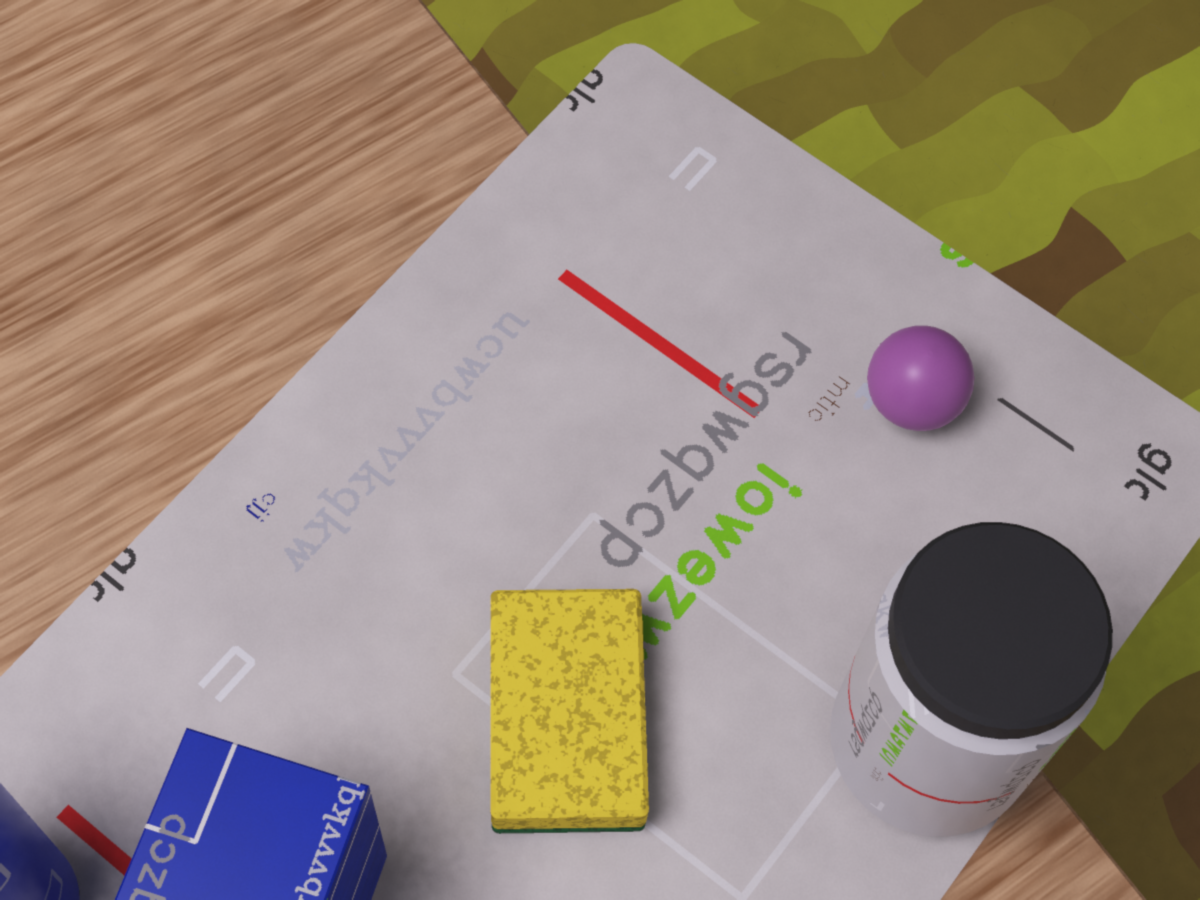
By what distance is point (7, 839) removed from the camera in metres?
0.622

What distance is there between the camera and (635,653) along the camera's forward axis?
0.749m

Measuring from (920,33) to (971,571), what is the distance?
3.845 ft

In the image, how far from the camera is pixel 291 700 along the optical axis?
30.03 inches

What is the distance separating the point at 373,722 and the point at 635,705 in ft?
0.334

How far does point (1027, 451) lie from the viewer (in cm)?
81.8

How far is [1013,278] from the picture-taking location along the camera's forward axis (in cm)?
163.9

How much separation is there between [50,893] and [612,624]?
223 millimetres

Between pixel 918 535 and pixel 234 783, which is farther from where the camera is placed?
pixel 918 535

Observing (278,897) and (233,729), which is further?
(233,729)

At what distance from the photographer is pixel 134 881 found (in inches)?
24.96

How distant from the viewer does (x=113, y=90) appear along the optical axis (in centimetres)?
87.9

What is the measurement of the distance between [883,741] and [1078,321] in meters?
1.003

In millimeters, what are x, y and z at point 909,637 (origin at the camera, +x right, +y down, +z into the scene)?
(99, 60, 641)

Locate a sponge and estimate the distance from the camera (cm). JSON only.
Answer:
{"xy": [567, 711], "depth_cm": 73.9}

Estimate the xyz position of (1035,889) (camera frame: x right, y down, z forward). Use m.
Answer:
(0.162, 0.164, 0.743)

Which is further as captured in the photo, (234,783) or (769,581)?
(769,581)

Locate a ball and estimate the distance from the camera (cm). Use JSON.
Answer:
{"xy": [920, 378], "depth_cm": 78.6}

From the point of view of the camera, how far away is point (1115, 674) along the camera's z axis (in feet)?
4.908
